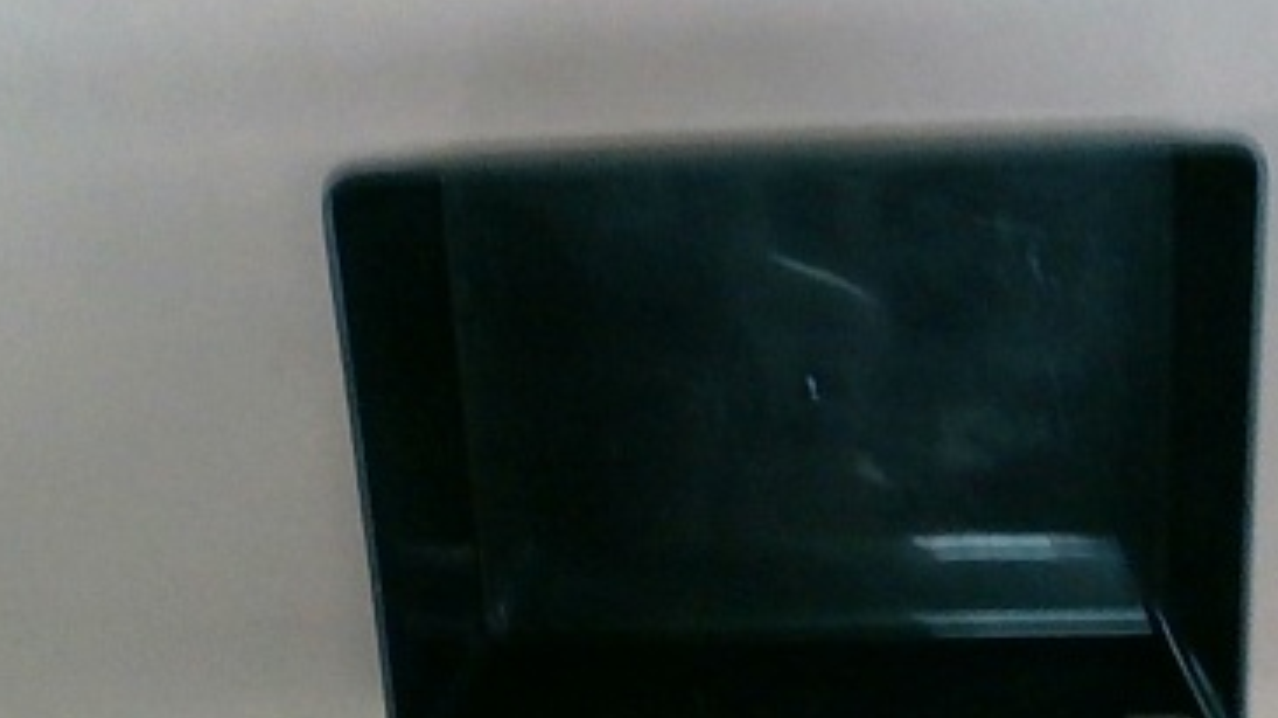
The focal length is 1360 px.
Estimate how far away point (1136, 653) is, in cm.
56.2
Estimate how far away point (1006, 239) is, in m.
0.56
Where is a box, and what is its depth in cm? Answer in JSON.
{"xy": [800, 418], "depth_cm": 57.9}
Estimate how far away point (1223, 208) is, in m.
0.48
